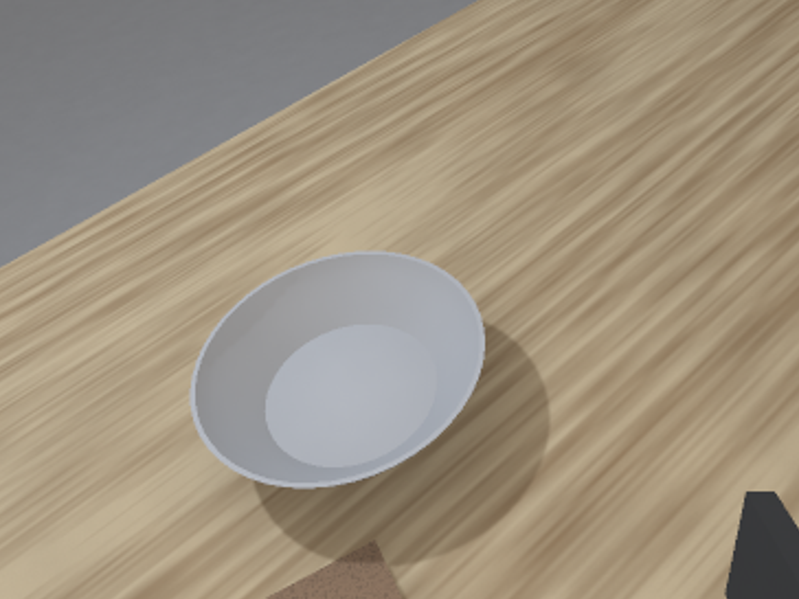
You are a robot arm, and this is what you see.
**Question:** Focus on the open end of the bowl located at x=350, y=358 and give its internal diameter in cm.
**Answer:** 12

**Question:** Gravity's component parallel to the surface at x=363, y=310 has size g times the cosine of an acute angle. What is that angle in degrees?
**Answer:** 45

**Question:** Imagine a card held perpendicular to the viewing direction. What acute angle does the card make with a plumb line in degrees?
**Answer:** 44

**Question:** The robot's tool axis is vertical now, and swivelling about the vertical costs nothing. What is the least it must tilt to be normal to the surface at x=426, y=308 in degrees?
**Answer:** 47

